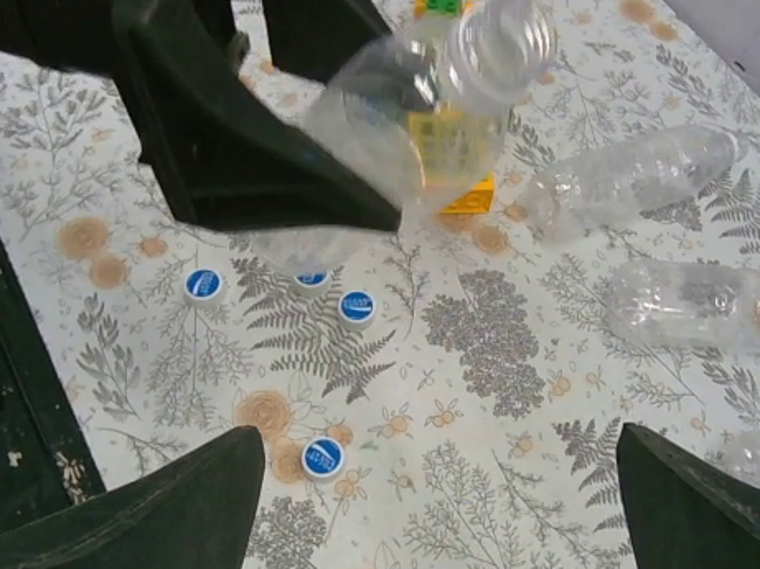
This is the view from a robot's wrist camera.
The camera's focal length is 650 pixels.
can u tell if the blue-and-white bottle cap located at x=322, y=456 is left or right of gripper The blue-and-white bottle cap located at x=322, y=456? left.
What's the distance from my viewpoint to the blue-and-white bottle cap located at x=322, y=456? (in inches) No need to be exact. The camera is 18 inches from the blue-and-white bottle cap located at x=322, y=456.
